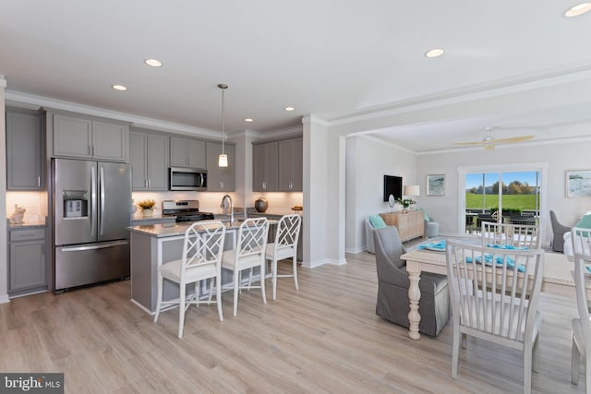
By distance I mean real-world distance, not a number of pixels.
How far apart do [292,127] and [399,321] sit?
4.27 metres

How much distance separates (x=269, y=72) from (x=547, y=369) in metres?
3.65

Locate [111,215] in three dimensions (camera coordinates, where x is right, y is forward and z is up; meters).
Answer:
(-2.66, 4.07, -0.27)

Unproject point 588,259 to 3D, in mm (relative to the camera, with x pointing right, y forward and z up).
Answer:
(1479, 1420, -317)

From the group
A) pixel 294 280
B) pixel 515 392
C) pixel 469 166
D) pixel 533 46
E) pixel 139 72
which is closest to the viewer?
pixel 515 392

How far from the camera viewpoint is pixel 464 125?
5.59m

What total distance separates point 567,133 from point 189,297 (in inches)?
324

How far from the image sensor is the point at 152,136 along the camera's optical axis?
5.01 metres

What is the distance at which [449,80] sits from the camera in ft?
11.1

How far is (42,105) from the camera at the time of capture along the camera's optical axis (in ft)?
13.1

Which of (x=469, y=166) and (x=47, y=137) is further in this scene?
(x=469, y=166)

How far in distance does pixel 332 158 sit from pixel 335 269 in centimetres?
200

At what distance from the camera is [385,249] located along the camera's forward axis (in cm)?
292

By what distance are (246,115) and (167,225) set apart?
238 centimetres

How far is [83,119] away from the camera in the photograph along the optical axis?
3.99 m

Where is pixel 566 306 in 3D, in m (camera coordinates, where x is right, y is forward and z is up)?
(3.14, 3.27, -1.27)

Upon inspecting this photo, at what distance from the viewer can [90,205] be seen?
12.7 feet

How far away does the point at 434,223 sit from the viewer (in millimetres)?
8102

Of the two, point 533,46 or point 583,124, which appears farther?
point 583,124

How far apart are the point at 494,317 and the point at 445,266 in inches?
19.1

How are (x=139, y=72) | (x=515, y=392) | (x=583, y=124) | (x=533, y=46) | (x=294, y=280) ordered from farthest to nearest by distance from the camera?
1. (x=583, y=124)
2. (x=294, y=280)
3. (x=139, y=72)
4. (x=533, y=46)
5. (x=515, y=392)

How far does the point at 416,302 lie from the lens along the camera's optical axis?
8.29 feet
